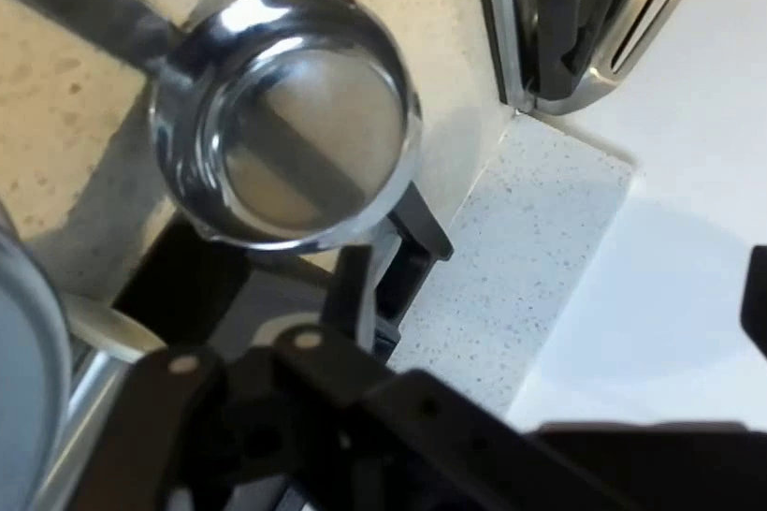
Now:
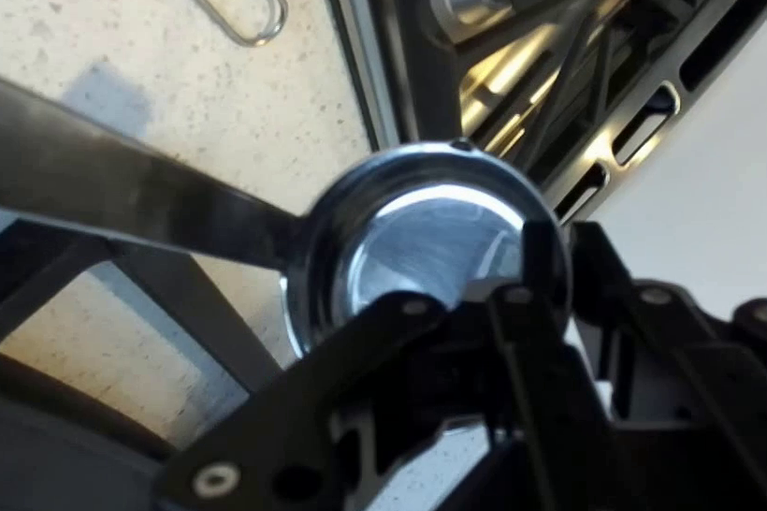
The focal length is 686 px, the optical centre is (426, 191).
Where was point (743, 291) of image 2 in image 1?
out of view
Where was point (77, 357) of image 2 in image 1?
hidden
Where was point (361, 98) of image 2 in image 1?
out of view
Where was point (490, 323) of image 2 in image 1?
on the gripper
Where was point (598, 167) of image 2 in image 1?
out of view
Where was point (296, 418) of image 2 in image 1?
on the gripper
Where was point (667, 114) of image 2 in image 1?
out of view
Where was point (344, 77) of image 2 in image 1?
out of view
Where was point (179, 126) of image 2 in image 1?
hidden
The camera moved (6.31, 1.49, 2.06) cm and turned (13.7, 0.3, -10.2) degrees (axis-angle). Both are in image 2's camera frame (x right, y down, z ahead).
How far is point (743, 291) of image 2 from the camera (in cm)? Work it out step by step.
Match in image 1: out of view, so can't triangulate
Estimated depth ≈ 49.8 cm
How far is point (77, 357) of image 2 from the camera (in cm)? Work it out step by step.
Match in image 1: hidden, so can't triangulate
Estimated depth ≈ 25.3 cm
